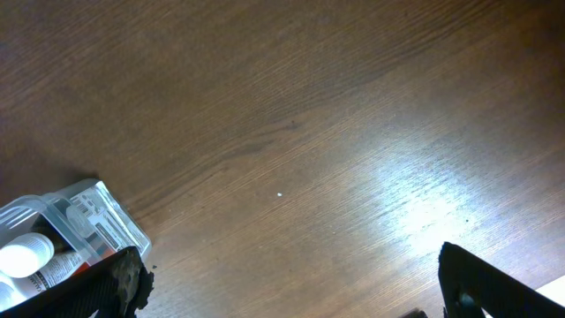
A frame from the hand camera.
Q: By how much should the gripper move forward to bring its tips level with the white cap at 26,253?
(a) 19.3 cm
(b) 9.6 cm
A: (b)
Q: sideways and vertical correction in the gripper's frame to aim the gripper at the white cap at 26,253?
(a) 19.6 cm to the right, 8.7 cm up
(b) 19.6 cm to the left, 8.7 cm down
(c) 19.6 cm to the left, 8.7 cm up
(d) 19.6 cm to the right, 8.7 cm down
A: (b)
